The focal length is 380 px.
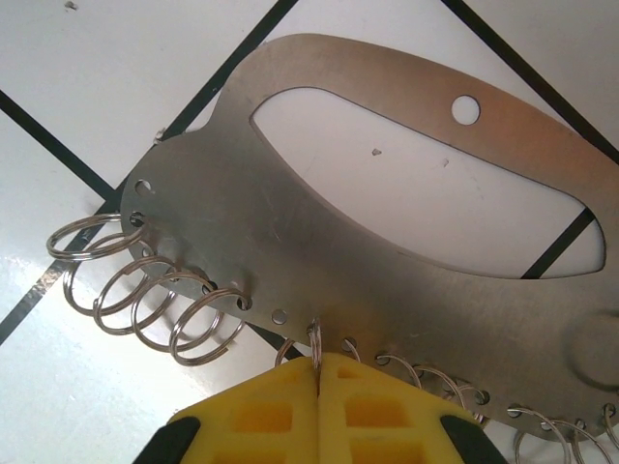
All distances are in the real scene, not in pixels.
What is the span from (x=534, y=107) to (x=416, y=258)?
0.051m

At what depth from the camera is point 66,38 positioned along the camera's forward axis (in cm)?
10.0

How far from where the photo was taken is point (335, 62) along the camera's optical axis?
0.333 feet

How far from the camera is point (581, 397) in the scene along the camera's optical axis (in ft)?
0.351

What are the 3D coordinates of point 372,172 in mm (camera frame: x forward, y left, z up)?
(104, -17, 17)

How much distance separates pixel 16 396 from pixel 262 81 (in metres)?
0.112

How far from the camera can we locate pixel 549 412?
0.351ft

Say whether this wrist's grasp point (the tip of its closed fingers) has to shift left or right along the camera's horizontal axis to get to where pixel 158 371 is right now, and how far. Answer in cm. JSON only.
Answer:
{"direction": "left", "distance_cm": 4.5}

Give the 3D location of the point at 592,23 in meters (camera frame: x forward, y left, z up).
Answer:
(0.101, -0.076, 0.057)

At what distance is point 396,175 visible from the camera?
4.09 inches

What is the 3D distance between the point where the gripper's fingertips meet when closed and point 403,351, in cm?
2.7

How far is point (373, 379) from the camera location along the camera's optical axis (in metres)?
0.076

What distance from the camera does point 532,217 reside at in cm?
10.5

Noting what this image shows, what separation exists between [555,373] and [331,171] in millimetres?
85

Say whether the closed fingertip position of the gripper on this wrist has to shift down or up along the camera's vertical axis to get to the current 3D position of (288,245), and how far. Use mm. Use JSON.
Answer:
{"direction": "up", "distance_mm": 32}

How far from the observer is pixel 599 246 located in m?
0.106

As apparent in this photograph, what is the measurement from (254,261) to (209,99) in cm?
4.5

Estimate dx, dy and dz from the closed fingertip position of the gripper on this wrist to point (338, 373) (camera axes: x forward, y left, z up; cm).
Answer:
(-1.3, -0.4, 0.5)

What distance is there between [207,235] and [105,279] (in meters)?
0.031

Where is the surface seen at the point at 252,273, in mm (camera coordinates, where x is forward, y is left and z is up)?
(105, 15, -10)

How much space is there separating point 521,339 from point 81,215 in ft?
0.416

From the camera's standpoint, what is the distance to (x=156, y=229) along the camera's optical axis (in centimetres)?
10.4
